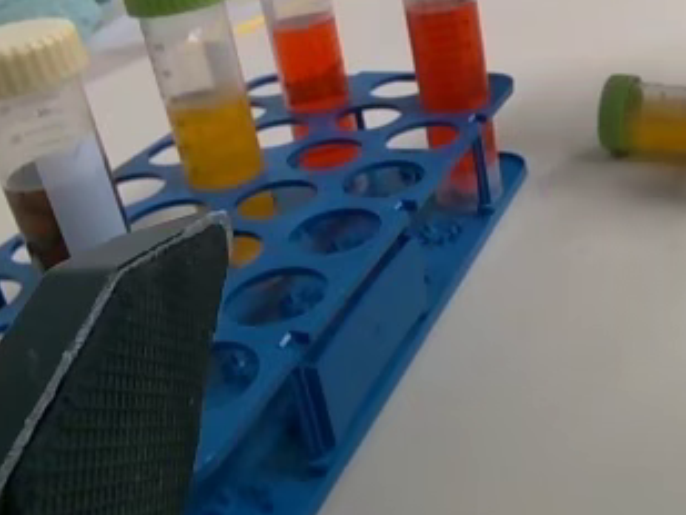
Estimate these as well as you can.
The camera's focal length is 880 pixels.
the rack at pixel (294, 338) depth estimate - 9 in.
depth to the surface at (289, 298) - 10 in.
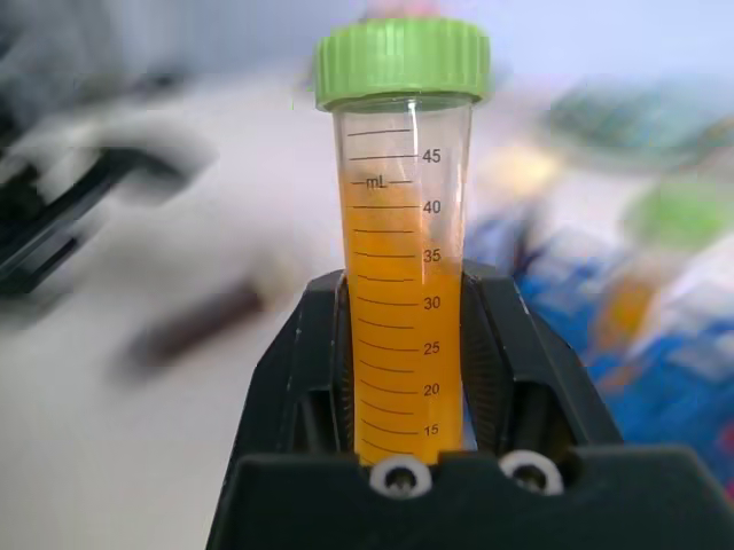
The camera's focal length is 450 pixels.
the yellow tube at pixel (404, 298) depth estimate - 4 in.
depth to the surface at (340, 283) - 4 in.
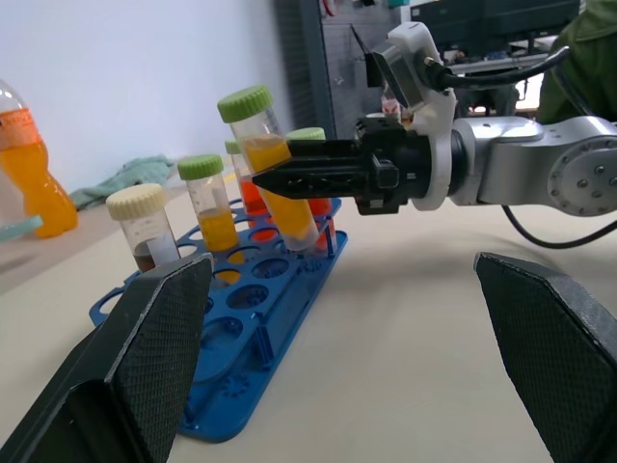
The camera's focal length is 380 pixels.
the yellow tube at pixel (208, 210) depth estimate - 12 in.
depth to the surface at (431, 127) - 10 in.
